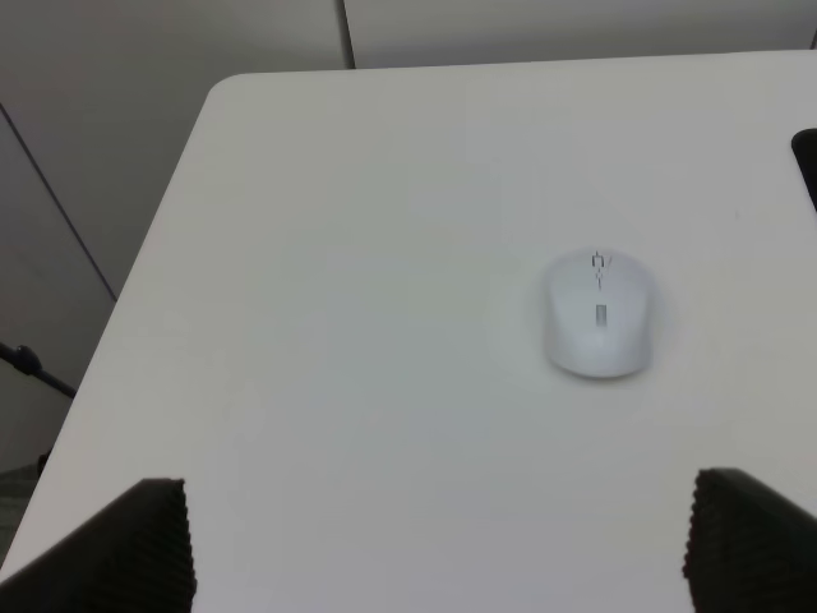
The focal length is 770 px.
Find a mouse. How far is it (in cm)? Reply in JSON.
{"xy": [600, 287], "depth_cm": 45.5}
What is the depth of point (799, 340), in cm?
44.1
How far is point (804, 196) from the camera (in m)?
0.516
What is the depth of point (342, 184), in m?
0.549
